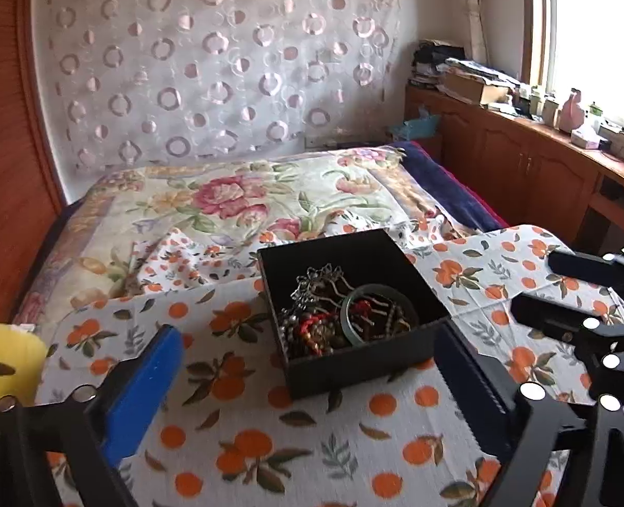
Determine whether point <476, 163> is positioned at a distance of less than 700 millimetres from the camera. Write 1 for yes and 0 for no.
0
Point <250, 207> — depth in millimetres?
1022 millimetres
Pick the nearer of point <177, 395> and point <428, 86>.
point <177, 395>
